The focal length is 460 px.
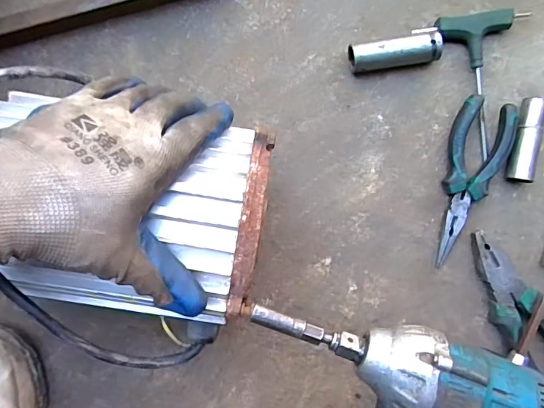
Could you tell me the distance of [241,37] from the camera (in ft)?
1.363

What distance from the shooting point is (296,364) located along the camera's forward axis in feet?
1.470

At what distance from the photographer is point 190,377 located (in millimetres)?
442

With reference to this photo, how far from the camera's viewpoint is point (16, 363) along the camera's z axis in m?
0.404

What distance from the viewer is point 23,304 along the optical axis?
0.282 metres

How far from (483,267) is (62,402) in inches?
16.63

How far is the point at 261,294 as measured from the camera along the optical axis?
43.9 centimetres

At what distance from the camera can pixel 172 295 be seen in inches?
10.70

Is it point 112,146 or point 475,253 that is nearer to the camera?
point 112,146

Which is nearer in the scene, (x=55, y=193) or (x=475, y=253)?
(x=55, y=193)

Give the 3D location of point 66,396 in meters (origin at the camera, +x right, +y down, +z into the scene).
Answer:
(-0.197, 0.185, 0.438)

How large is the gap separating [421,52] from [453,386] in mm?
273

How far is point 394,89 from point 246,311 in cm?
25.1

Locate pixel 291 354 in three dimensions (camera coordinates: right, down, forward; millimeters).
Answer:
(19, 148, 447)

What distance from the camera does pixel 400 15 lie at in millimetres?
416

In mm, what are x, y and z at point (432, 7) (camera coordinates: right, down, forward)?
(146, -179, 416)

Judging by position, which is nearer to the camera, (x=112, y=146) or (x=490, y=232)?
(x=112, y=146)

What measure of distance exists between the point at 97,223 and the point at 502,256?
0.368 meters

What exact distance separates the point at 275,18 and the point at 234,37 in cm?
4.0

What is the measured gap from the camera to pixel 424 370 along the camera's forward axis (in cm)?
29.0

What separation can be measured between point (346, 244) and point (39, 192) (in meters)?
0.290
